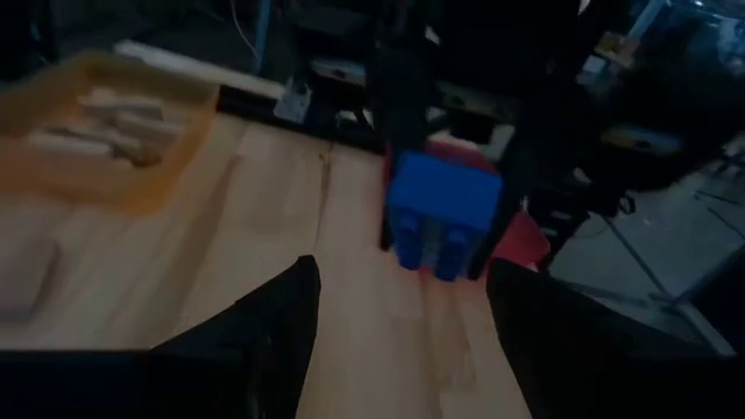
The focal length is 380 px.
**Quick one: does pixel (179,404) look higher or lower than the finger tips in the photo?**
lower

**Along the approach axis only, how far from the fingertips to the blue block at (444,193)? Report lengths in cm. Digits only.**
1.5

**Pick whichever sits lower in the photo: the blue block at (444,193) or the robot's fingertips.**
the robot's fingertips

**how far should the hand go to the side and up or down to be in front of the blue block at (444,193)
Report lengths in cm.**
right 1.1, up 2.1

